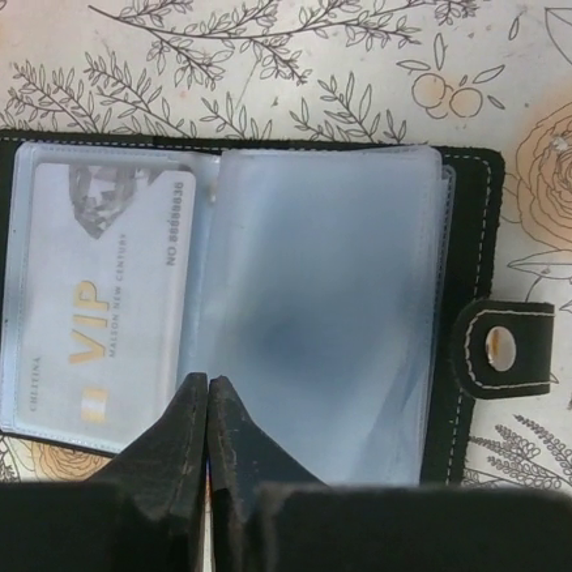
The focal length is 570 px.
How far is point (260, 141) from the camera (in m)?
0.170
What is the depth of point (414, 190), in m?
0.146
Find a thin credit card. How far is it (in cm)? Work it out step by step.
Location: (111, 212)
Edge pixels: (89, 446), (115, 167)
Size in the image = sqrt((115 - 89)^2 + (446 - 167)^2) = 280 px
True size ≈ 8.9 cm
Distance from the camera = focal length * true size / size in the image = 570 * 8.9 / 280 = 18.1 cm
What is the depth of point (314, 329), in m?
0.156
